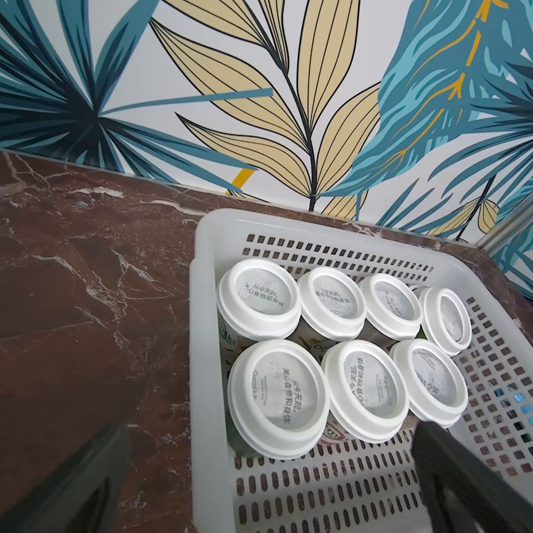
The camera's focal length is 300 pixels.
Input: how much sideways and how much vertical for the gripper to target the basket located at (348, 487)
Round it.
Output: 7cm right and 19cm down in the gripper frame.
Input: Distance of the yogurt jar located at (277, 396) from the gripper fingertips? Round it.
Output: Around 11cm to the yogurt jar located at (277, 396).
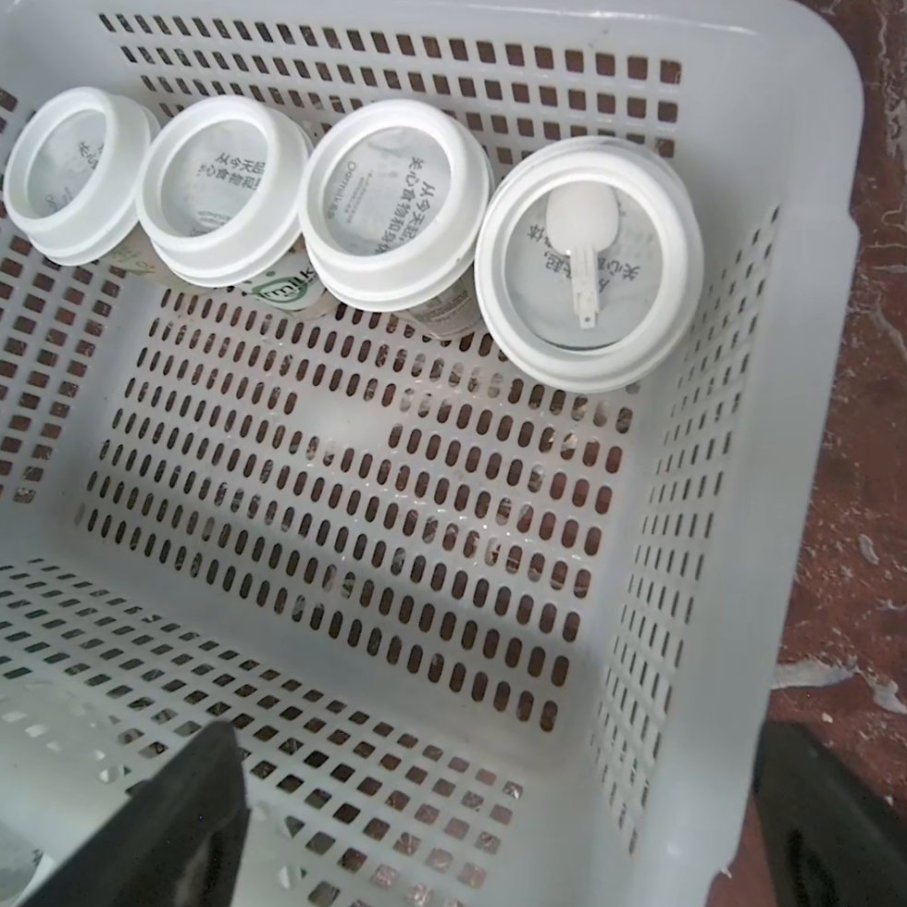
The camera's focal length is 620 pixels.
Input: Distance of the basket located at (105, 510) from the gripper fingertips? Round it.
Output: Around 29cm to the basket.
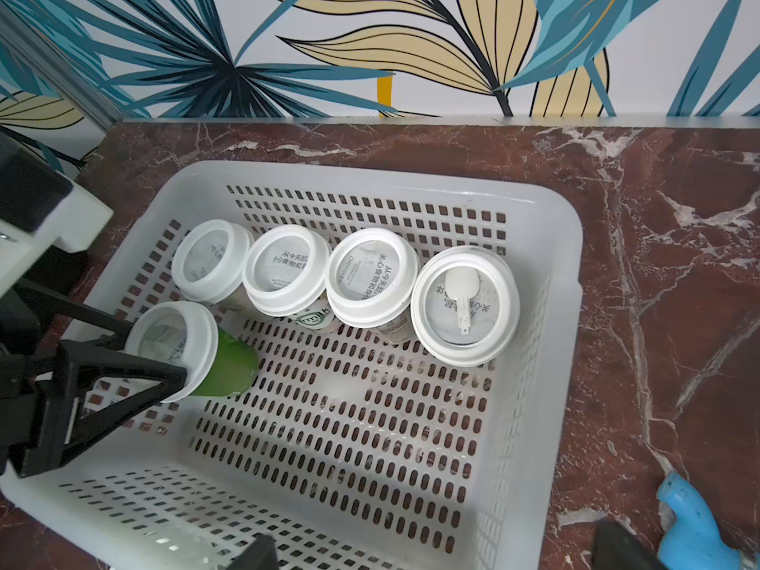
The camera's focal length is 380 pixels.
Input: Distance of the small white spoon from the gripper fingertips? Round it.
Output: Around 18cm to the small white spoon.
